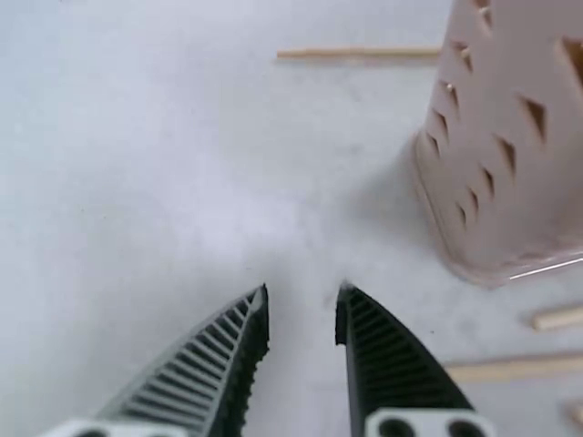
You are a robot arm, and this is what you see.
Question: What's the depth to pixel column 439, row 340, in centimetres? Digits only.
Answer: 17.0

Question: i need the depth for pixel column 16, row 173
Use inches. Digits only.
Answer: 8.5

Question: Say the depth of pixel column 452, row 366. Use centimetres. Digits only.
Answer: 16.7

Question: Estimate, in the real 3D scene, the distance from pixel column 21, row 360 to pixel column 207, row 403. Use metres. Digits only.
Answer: 0.156

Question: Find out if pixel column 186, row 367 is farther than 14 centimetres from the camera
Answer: No.

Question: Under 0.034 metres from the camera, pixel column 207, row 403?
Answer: No.

